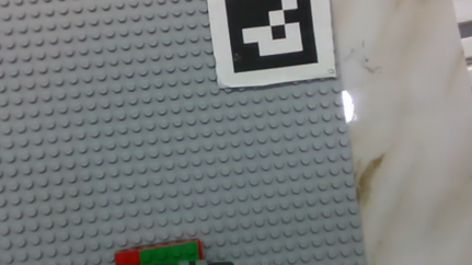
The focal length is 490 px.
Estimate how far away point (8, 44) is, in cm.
28.0
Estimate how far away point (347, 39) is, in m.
0.296
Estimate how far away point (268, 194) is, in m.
0.289
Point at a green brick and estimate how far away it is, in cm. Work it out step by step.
Position in the image: (160, 252)
Endpoints: (140, 262), (197, 248)
Apparent size = √((197 − 140)² + (262 − 248)²) = 59 px
Physical size ≈ 3.2 cm
Depth = focal length × physical size / apparent size = 490 × 3.2 / 59 = 26.6 cm
